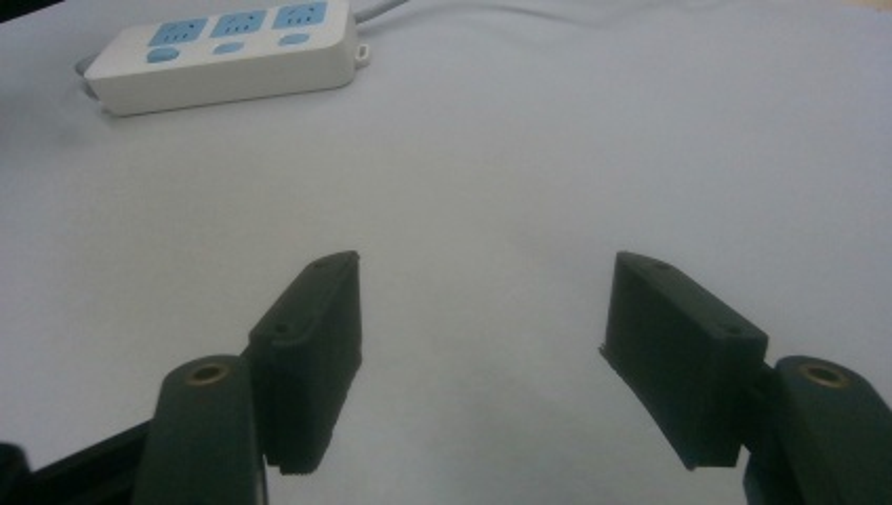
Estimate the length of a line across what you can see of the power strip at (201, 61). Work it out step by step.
Actual size ~ 16.5 cm
Endpoints: (87, 78), (356, 39)
Apparent size = sqrt((356 - 87)**2 + (78 - 39)**2) = 272 px
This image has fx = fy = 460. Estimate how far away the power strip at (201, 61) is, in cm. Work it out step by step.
Distance = focal length * actual size / apparent size = 460 * 16.5 / 272 = 27.9 cm
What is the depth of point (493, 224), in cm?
20.8
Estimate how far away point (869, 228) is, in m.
0.189
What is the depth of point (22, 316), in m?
0.200
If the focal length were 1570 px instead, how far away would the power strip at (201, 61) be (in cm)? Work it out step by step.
Distance = focal length * actual size / apparent size = 1570 * 16.5 / 272 = 95.2 cm
